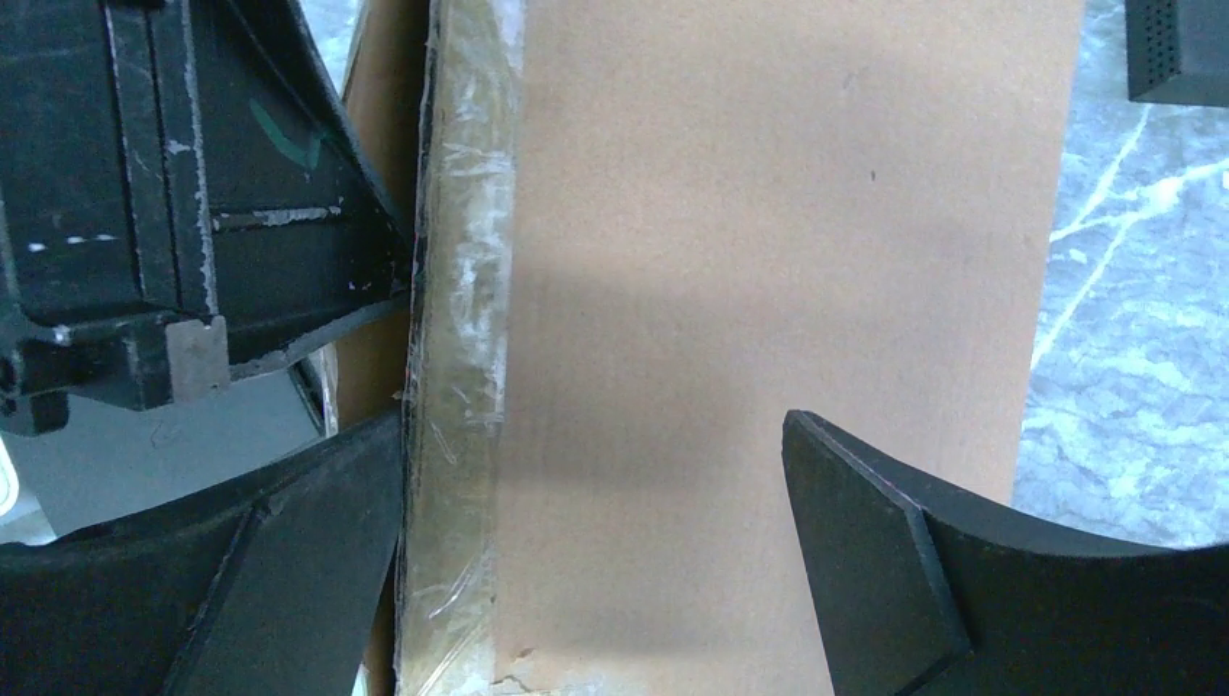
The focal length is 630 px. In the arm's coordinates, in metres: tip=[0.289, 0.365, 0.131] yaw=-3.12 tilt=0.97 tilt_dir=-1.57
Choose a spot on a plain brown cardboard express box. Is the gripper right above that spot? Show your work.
Plain brown cardboard express box: pixel (787, 166)
Spot straight below the gripper: (602, 423)
Error right in the picture ≈ 0.047 m
Error up in the picture ≈ 0.067 m
Picture right, in the arm's axes = (cos(yaw), sin(yaw)) = (cos(-3.12), sin(-3.12)) = (-1.000, -0.022)
Picture up, in the arm's axes = (-sin(yaw), cos(yaw)) = (0.022, -1.000)
Move = error right × picture right + error up × picture up = 0.047 × (-1.000, -0.022) + 0.067 × (0.022, -1.000) = (-0.046, -0.068) m
Goal = tip + move = (0.289, 0.365) + (-0.046, -0.068) = (0.243, 0.297) m
Distance to move = √((-0.046)² + (-0.068)²) = 0.082 m
Lined up (within 0.02 m)? 0.082 ≥ 0.02, so no
